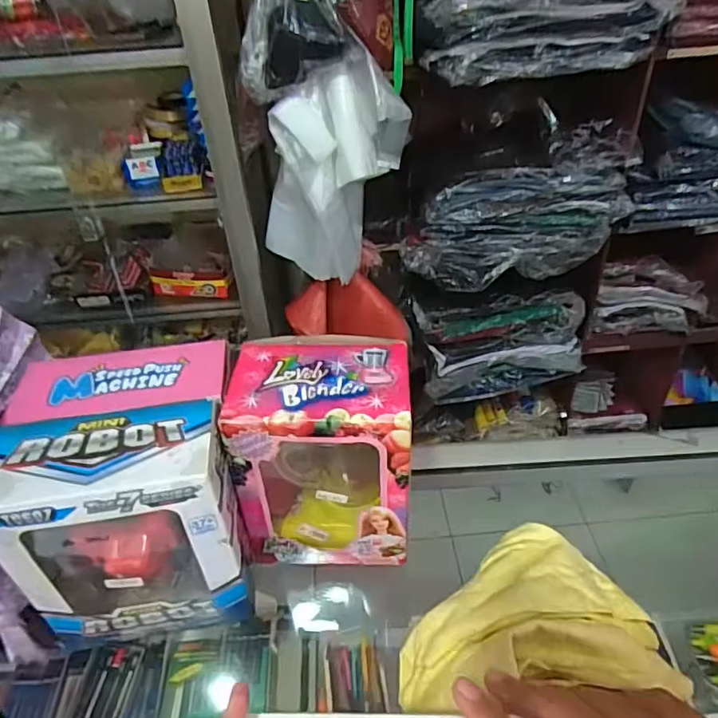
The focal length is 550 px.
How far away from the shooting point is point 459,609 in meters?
0.323

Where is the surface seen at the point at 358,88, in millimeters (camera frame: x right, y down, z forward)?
(-1, -398, 812)

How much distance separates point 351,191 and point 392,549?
70.8 centimetres

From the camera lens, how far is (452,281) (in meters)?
1.092

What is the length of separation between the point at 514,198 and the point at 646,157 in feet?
0.875

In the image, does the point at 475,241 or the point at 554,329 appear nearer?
the point at 475,241

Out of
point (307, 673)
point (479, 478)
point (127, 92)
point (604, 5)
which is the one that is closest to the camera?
point (307, 673)

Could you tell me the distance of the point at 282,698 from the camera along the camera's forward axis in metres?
0.521

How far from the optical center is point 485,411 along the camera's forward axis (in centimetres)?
145.2

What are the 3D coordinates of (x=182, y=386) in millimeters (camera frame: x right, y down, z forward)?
(-107, 17, 335)

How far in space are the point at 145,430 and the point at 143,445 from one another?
0.037ft

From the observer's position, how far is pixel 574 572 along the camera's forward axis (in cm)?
33.9

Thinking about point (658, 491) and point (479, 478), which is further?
point (479, 478)

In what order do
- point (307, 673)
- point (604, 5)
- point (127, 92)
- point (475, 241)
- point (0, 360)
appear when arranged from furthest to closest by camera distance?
point (127, 92)
point (475, 241)
point (604, 5)
point (307, 673)
point (0, 360)

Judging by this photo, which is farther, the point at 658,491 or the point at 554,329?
the point at 658,491

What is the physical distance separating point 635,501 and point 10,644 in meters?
1.459

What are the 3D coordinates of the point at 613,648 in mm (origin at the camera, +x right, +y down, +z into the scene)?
(138, 157, 299)

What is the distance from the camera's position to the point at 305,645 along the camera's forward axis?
552 mm

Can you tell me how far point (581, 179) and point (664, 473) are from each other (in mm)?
877

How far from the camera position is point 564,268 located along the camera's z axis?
1103 mm

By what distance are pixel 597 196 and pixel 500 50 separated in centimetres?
32.8

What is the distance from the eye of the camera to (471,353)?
1222mm

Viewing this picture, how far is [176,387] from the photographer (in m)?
0.336
